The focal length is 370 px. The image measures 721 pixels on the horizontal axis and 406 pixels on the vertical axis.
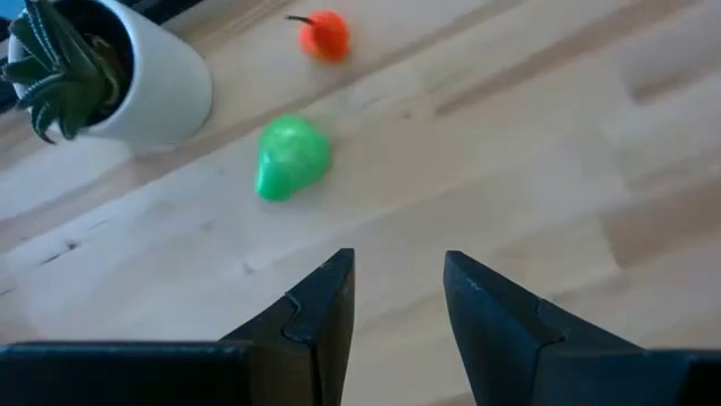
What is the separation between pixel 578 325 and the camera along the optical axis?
63mm

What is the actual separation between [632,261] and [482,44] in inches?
6.57

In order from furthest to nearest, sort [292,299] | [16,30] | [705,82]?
[705,82]
[16,30]
[292,299]

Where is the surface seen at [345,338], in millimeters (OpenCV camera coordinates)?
(-4, 32, 87)

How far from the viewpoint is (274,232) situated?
26.0 cm

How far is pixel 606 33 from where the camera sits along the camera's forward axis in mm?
221

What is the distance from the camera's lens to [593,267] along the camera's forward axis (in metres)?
0.233

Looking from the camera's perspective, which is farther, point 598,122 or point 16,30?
point 598,122

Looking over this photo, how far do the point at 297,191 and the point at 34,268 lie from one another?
22.4 centimetres

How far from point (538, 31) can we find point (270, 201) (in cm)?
20.5

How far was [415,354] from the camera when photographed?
254 millimetres

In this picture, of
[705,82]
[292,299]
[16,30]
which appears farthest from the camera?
[705,82]

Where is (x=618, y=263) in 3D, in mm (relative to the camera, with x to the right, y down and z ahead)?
(164, 38, 231)

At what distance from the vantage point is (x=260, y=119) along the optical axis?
0.834 ft

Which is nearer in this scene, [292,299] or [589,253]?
[292,299]

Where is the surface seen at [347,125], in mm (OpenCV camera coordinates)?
(-9, -52, 247)

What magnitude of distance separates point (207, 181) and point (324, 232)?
9.2 centimetres

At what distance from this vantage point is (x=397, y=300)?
0.252 meters

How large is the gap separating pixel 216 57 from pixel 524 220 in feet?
0.769

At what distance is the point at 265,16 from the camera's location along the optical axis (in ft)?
0.811

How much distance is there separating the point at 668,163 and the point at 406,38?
0.589ft

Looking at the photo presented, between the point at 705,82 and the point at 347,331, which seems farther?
the point at 705,82

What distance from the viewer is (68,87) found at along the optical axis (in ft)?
0.604
